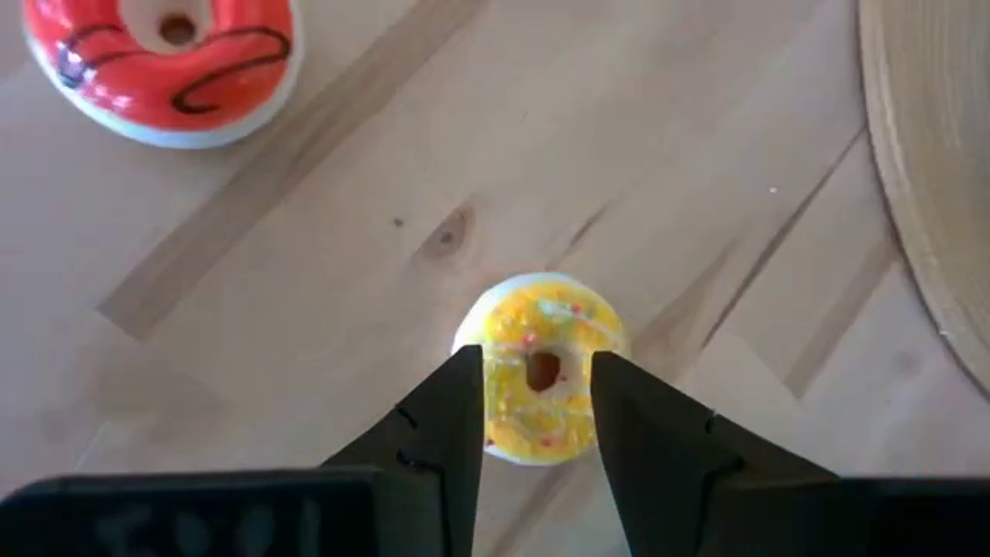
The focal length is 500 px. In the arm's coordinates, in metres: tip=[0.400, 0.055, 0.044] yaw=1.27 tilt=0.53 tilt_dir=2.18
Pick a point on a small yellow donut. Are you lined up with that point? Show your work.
Small yellow donut: at (539, 379)
Spot straight below the gripper: (505, 360)
Gap right in the image: about 0.011 m
Gap up in the image: about -0.006 m
Image right, in the arm's axes = (cos(yaw), sin(yaw)) = (cos(1.27), sin(1.27)) = (0.296, 0.955)
Image up, in the arm's axes = (-sin(yaw), cos(yaw)) = (-0.955, 0.296)
Move = gap right * image right + gap up * image up = 0.011 * (0.296, 0.955) + (-0.006) * (-0.955, 0.296) = (0.009, 0.009) m
New position = tip + move = (0.400, 0.055) + (0.009, 0.009) = (0.409, 0.064) m
Length of the move = sqrt(0.009^2 + 0.009^2) = 0.013 m
Lined up (within 0.02 m)? 0.013 < 0.02, so yes
